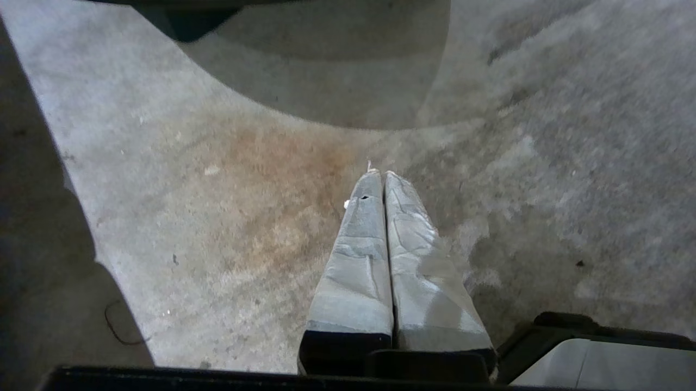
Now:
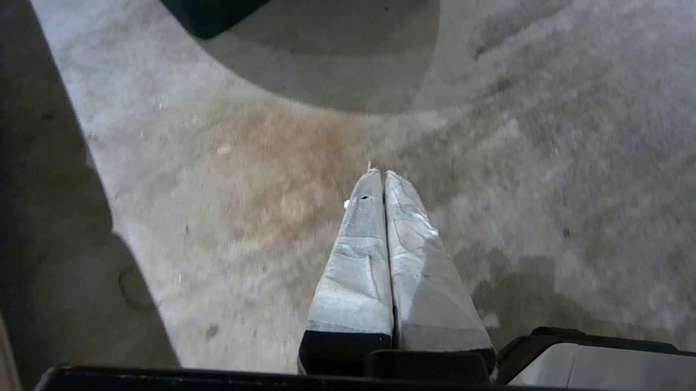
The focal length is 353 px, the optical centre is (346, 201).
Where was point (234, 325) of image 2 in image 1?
[226, 361]
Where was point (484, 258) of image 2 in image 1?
[490, 292]
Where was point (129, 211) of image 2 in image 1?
[112, 238]
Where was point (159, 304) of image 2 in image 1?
[147, 339]
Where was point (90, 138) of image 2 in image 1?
[67, 156]
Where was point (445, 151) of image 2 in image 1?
[452, 173]
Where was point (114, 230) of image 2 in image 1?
[97, 259]
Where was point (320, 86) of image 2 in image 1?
[316, 96]
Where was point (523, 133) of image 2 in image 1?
[539, 151]
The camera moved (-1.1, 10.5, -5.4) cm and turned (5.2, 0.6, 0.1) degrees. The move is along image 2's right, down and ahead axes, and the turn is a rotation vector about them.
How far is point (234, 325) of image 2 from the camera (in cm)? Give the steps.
Match in image 1: (226, 361)
Lens distortion: small
Corrected for the turn = (226, 361) rotated by (-5.2, -0.6, -0.1) degrees = (216, 402)
Parallax in y = 402 - 325 = 77 px
Pixels from centre = 402 - 201 = 201 px
Depth = (focal length * move down - pixels from centre * move ahead) / parallax = (353 * 10.5 - 201 * (-5.4)) / 77 = (3706.5 - (-1085.4)) / 77 = 4791.9 / 77 = 62.2 cm
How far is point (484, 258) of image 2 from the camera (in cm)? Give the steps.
Match in image 1: (490, 292)
Lens distortion: small
Corrected for the turn = (490, 292) rotated by (-5.2, -0.6, -0.1) degrees = (490, 326)
Parallax in y = 326 - 258 = 68 px
Pixels from centre = 326 - 201 = 125 px
Depth = (focal length * move down - pixels from centre * move ahead) / parallax = (353 * 10.5 - 125 * (-5.4)) / 68 = (3706.5 - (-675)) / 68 = 4381.5 / 68 = 64.4 cm
